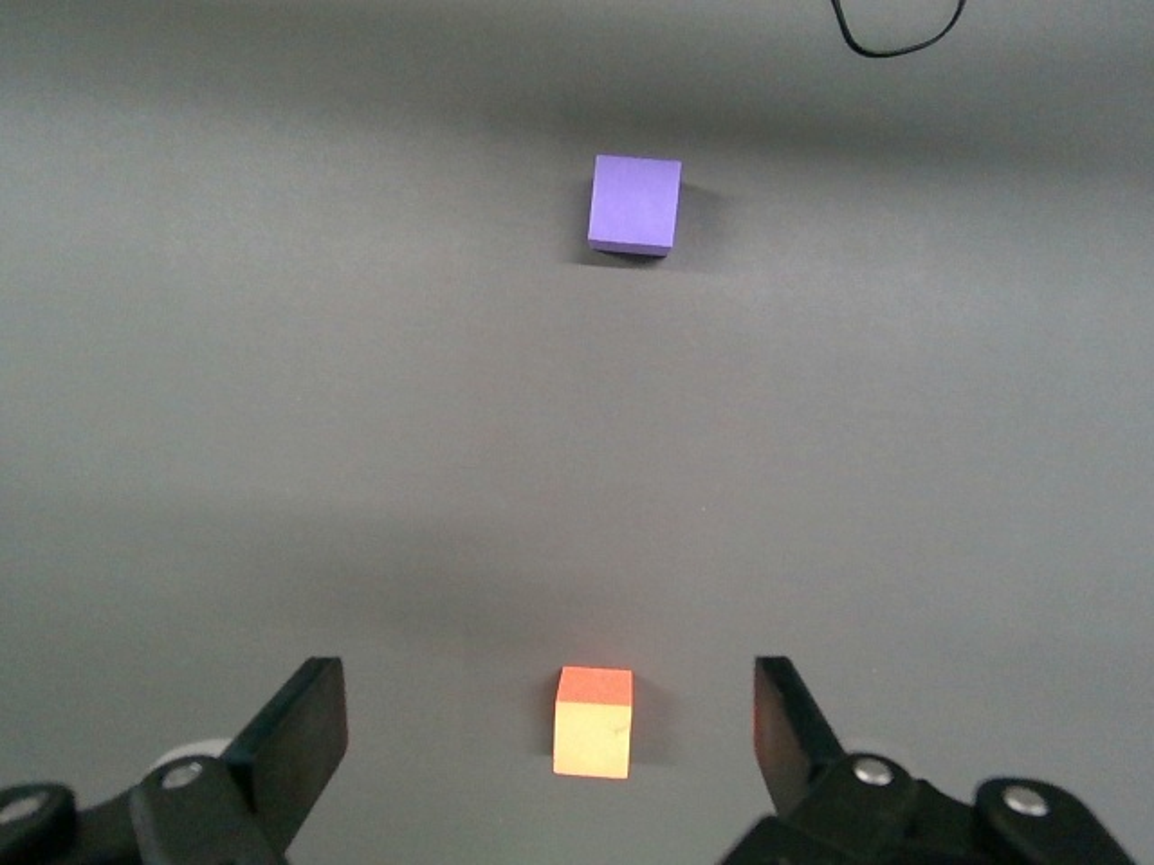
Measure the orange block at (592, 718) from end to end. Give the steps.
True size ≈ 8.7 cm
Edge pixels: (589, 778), (596, 666)
Apparent size = sqrt((596 - 589)^2 + (778 - 666)^2) = 112 px
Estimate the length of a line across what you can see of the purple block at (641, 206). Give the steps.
True size ≈ 6.3 cm
Edge pixels: (589, 202), (677, 210)
Apparent size = sqrt((677 - 589)^2 + (210 - 202)^2) = 88 px
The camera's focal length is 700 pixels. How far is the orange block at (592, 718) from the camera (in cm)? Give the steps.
Distance = focal length * true size / apparent size = 700 * 8.7 / 112 = 54.4 cm
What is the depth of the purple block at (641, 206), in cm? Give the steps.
Distance = focal length * true size / apparent size = 700 * 6.3 / 88 = 50.1 cm
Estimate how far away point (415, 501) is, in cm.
59.6
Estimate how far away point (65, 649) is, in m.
0.635
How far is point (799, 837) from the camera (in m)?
0.086
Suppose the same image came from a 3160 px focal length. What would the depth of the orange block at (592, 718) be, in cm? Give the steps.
Distance = focal length * true size / apparent size = 3160 * 8.7 / 112 = 245.5 cm
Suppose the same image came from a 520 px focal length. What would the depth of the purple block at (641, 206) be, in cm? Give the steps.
Distance = focal length * true size / apparent size = 520 * 6.3 / 88 = 37.2 cm
